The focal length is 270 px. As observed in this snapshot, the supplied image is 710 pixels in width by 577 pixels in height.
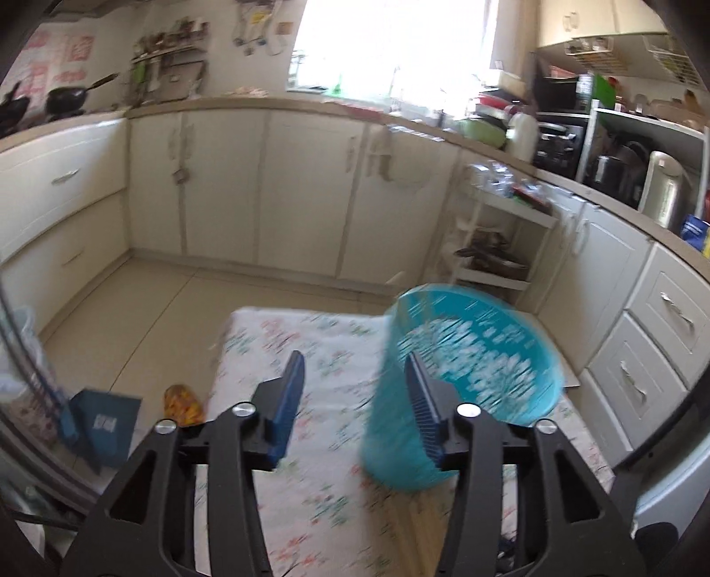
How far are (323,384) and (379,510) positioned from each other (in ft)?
0.505

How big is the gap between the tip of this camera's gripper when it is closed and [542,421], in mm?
91

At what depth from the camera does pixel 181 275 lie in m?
1.082

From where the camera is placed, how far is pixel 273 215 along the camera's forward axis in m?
1.026

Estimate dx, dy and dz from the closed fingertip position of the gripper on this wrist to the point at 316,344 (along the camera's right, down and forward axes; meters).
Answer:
(-0.048, 0.037, 0.211)

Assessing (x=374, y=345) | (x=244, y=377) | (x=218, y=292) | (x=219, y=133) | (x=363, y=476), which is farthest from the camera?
(x=218, y=292)

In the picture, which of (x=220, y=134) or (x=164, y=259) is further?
(x=164, y=259)

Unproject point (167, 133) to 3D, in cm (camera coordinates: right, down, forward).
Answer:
(-76.7, -63.6, 79.1)

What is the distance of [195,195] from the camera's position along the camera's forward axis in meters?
0.955

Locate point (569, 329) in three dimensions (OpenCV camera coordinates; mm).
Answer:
(717, 138, 694)

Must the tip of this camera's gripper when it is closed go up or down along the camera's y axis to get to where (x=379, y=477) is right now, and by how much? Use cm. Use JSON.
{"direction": "down", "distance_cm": 13.4}

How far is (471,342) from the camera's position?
20.6cm

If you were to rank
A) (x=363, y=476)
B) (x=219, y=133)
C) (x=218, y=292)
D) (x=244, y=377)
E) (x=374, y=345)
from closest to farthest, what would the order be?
(x=363, y=476) < (x=244, y=377) < (x=374, y=345) < (x=219, y=133) < (x=218, y=292)

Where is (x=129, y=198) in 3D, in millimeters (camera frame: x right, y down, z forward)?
(-1059, -425, 914)

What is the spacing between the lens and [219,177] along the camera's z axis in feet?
3.035

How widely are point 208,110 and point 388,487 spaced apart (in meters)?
1.195

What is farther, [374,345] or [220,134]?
[220,134]

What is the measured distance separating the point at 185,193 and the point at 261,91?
1.867 ft

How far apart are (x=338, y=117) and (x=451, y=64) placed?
0.993 metres

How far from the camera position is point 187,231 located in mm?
1039

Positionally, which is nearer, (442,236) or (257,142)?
(257,142)

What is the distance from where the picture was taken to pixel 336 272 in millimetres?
1172

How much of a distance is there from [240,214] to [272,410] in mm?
1090

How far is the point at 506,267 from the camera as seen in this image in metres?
0.862

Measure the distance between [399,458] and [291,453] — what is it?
10.5cm

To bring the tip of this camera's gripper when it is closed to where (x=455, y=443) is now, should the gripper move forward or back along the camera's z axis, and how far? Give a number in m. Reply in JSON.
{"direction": "back", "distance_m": 0.067}

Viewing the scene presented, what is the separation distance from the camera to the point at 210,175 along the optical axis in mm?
916
